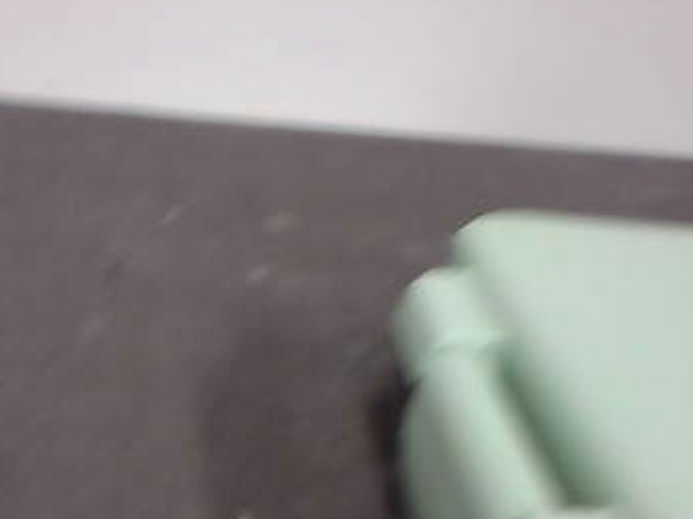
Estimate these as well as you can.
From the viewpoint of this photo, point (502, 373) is 28 cm away.
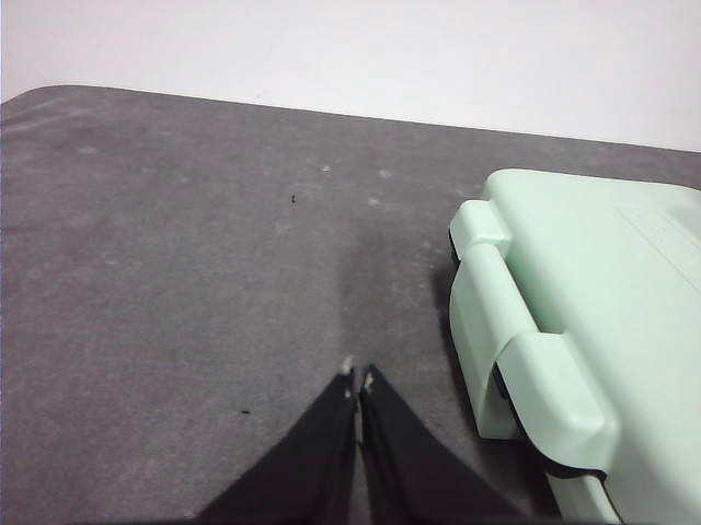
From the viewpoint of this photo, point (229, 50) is 63 cm away.
